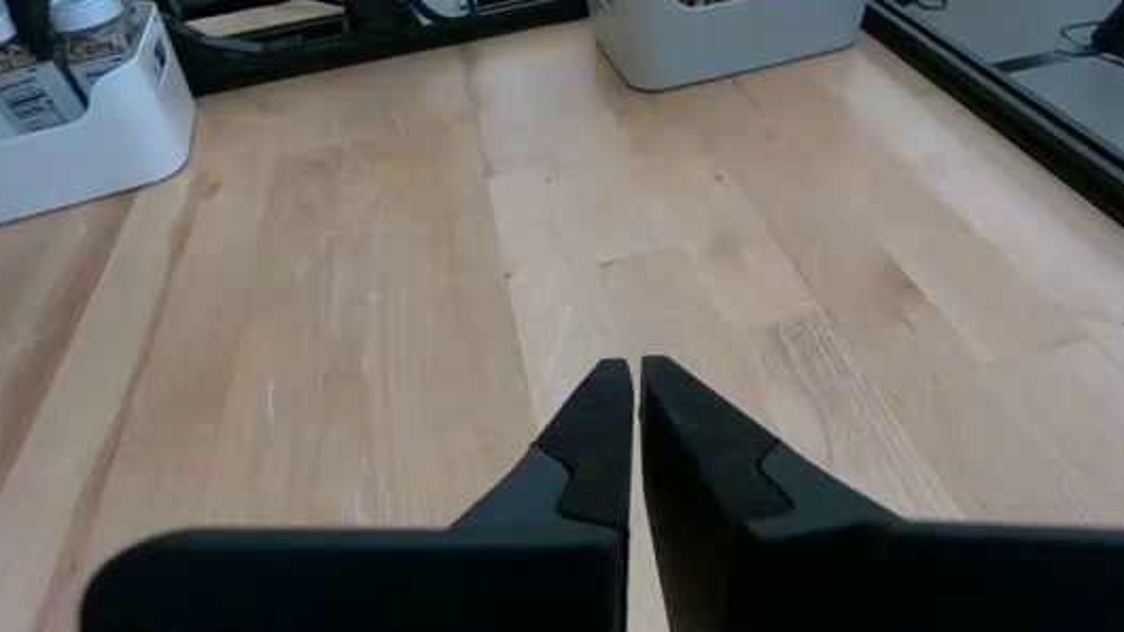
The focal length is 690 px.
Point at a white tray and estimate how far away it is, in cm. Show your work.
Location: (673, 43)
Edges: (587, 7), (865, 0)
Apparent span = √((865 − 587)² + (7 − 0)²) = 278 px
Actual span ≈ 19.5 cm
Distance from the camera = focal length × actual span ÷ apparent span = 690 × 19.5 ÷ 278 = 48.4 cm
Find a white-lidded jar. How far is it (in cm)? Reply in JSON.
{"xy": [22, 81], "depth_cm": 42.9}
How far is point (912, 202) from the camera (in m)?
0.366
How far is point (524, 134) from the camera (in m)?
0.463
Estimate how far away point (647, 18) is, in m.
0.444
